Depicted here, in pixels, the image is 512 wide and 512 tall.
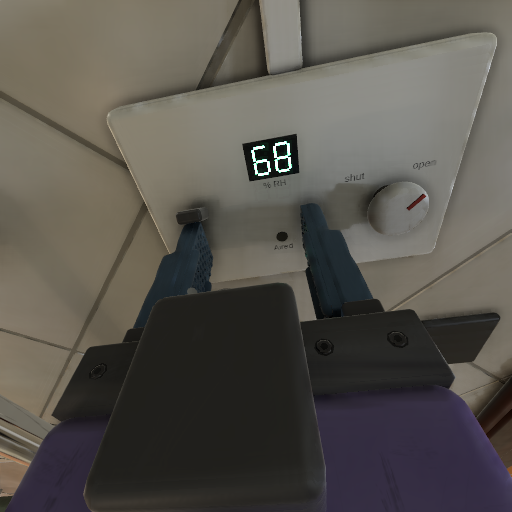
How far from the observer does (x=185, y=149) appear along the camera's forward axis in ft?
0.447

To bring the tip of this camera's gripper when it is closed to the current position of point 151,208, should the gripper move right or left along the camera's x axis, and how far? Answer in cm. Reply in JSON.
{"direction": "left", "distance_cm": 6.1}

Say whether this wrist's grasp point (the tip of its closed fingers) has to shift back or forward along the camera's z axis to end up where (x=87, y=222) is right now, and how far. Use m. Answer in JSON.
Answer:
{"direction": "forward", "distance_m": 0.029}

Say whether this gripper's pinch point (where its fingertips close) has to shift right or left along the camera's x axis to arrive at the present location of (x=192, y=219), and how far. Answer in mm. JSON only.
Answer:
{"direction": "left", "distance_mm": 32}

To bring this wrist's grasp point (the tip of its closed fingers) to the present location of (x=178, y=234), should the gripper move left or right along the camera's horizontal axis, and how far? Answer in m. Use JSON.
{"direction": "left", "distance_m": 0.048}

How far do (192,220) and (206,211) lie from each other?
0.048 feet

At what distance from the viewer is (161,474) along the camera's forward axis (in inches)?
1.31

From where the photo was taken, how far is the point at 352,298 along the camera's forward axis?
0.089 m

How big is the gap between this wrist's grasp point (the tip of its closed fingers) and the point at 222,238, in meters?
0.024

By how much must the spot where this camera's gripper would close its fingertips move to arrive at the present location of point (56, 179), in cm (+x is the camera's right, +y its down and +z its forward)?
(-12.4, -3.5, 0.9)

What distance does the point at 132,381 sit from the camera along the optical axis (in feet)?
0.144

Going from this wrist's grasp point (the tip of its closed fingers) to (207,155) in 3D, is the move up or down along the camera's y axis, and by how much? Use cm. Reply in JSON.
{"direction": "up", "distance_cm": 3.9}

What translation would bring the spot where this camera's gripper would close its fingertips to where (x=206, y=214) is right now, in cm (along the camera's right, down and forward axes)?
(-2.7, -1.0, -0.6)

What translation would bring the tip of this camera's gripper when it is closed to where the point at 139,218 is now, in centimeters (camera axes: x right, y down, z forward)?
(-8.0, -1.3, 2.8)

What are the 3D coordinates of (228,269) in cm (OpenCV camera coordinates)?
(-1.9, 1.0, 18.7)

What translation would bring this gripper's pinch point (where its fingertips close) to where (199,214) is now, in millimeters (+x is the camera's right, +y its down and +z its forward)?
(-28, -8, -18)

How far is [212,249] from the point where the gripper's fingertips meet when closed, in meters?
0.034

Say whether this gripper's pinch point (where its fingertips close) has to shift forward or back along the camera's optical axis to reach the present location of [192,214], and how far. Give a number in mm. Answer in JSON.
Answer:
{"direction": "back", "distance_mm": 18}
